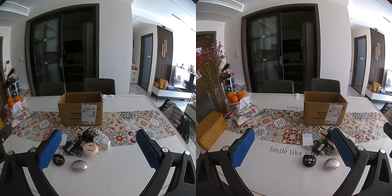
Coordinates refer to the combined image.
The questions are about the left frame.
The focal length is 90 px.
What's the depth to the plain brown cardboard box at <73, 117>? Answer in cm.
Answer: About 49.2 cm
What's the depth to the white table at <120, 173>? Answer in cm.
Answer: About 28.2 cm
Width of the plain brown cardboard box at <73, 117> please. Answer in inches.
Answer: About 9.3 in
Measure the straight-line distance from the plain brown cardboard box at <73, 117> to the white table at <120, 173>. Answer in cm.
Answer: About 36.4 cm
